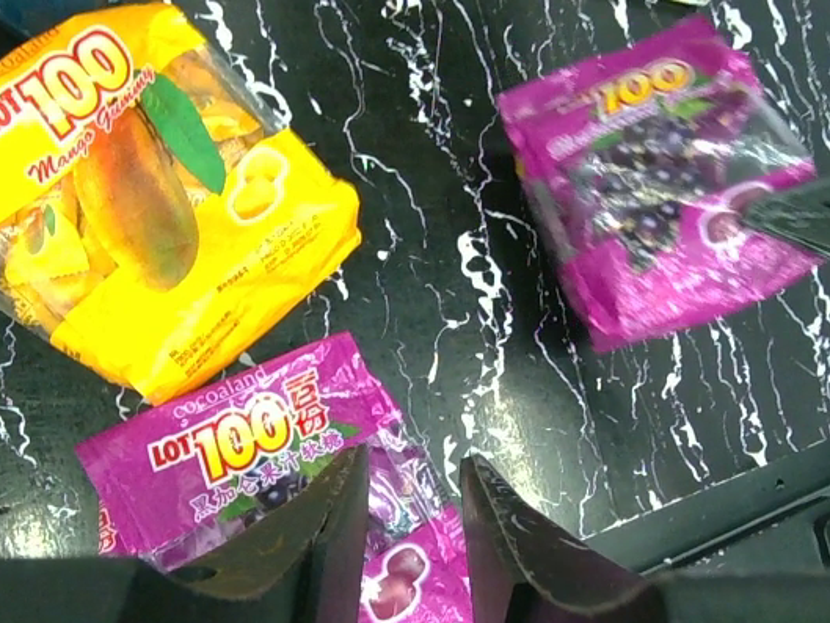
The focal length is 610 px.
[request] If the robot was trying to centre the orange-yellow bag at <120, 196>, did its aim overshoot to the left?
[reply] no
[request] Viewed in portrait after a clockwise quarter-turn, does the purple candy bag at <647, 145> lie toward the top or bottom?
[reply] bottom
